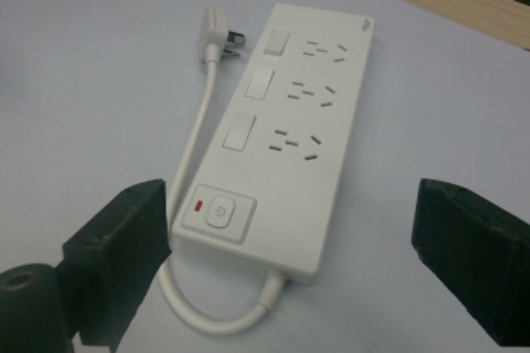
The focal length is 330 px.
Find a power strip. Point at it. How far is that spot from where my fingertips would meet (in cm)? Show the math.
Where the fingertips would meet: pixel (286, 197), depth ≈ 11.2 cm
Power strip: pixel (255, 212), depth ≈ 19.1 cm
Ahead = object depth − fingertip depth = 19.1 − 11.2 = 7.9 cm
Right of the fingertips ≈ -1.2 cm
Down from the fingertips ≈ 1.3 cm
Straight-line distance = √(ahead² + right² + down²) = √(7.9² + (-1.2)² + 1.3²) = 8.1 cm
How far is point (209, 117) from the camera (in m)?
0.256
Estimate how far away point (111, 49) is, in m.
0.298
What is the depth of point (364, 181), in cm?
22.4
